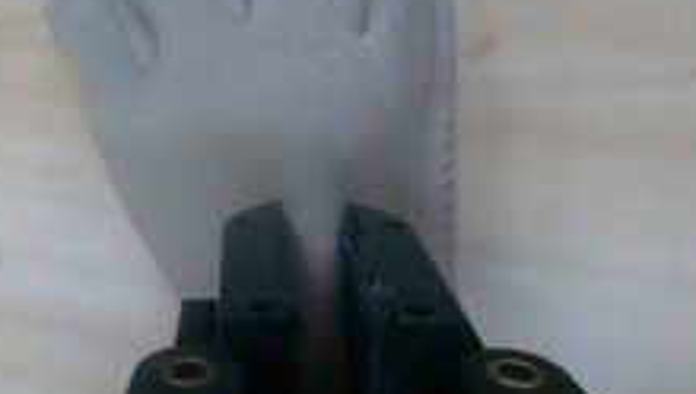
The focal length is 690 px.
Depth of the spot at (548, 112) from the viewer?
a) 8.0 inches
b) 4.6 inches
a
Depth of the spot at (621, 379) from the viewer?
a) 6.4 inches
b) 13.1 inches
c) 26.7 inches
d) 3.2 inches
a
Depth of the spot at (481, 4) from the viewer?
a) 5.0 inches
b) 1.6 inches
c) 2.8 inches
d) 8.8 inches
d
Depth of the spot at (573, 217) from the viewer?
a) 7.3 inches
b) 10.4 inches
a
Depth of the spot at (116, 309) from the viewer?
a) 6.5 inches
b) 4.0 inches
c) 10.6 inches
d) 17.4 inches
a
